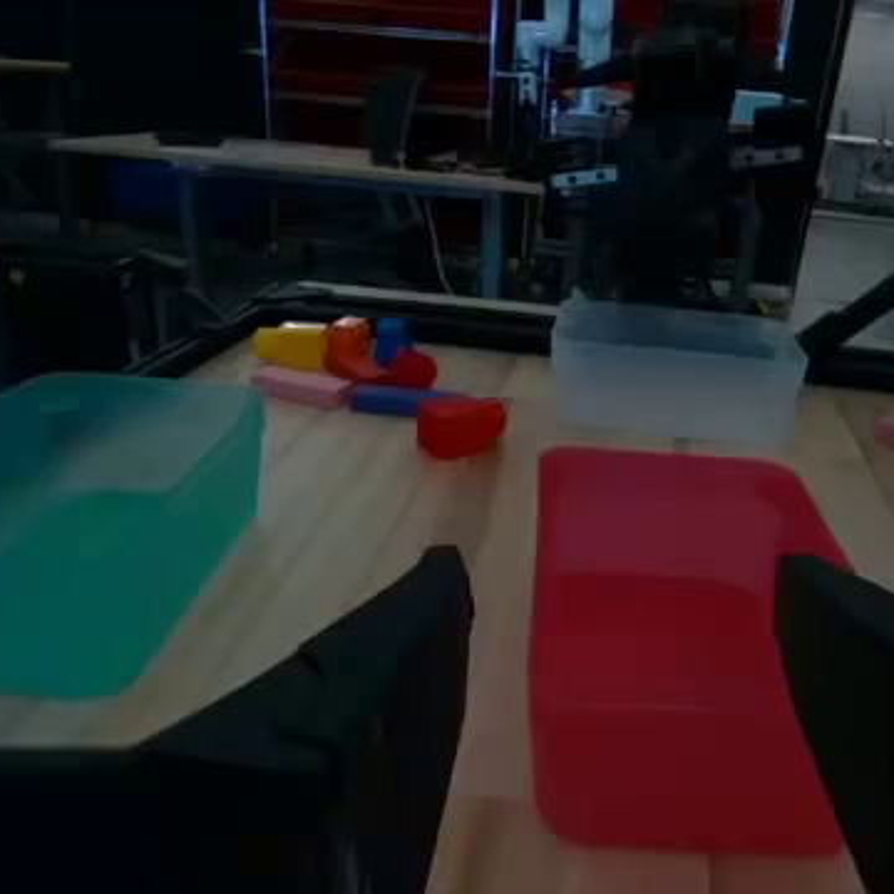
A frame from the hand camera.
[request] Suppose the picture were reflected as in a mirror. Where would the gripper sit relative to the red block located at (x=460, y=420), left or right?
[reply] Left
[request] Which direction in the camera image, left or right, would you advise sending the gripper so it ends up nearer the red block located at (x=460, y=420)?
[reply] Left
